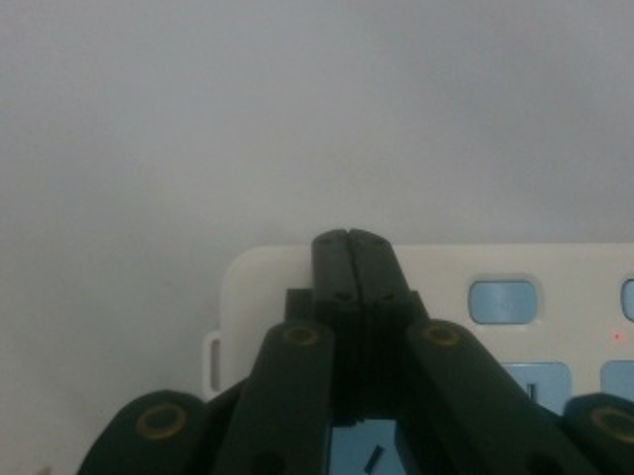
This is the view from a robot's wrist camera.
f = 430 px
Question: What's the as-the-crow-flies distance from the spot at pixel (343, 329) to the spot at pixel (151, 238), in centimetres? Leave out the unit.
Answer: 8.8

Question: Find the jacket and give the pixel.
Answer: Jacket not found

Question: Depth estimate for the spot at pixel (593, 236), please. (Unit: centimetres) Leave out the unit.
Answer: 15.1

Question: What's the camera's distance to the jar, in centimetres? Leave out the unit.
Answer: No jar in this image

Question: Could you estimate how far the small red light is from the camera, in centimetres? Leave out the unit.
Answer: 11.6

